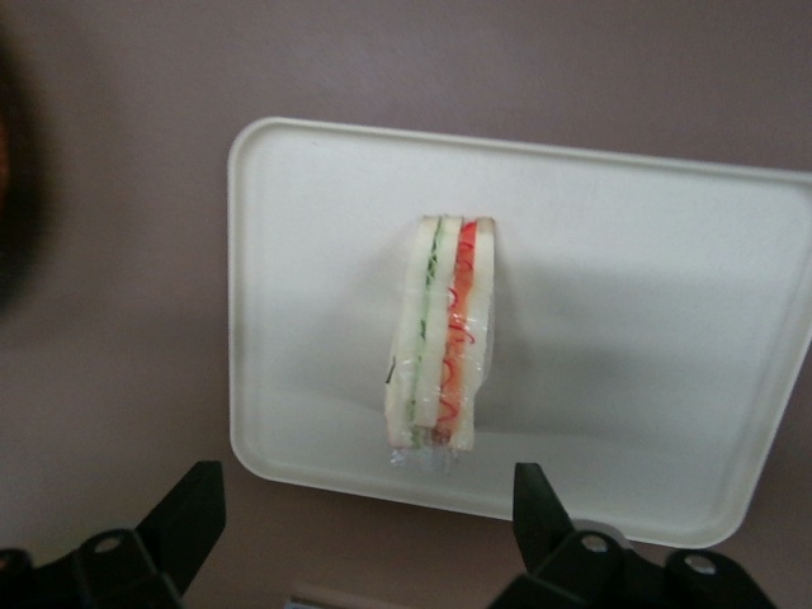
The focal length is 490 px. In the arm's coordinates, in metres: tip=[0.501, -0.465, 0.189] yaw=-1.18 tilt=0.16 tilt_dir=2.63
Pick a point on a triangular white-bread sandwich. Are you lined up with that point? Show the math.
Triangular white-bread sandwich: at (442, 336)
Where the gripper would land: (409, 359)
Error right in the image ≈ 0.016 m
Error up in the image ≈ 0.011 m
Image right, in the arm's axes = (cos(yaw), sin(yaw)) = (cos(-1.18), sin(-1.18)) = (0.381, -0.925)
Image up, in the arm's axes = (-sin(yaw), cos(yaw)) = (0.925, 0.381)
Move = error right × image right + error up × image up = 0.016 × (0.381, -0.925) + 0.011 × (0.925, 0.381) = (0.016, -0.011) m
Target = tip + move = (0.501, -0.465) + (0.016, -0.011) = (0.517, -0.476) m
Distance to move = √(0.016² + (-0.011)²) = 0.019 m
Lined up (within 0.02 m)? 0.019 < 0.02, so yes
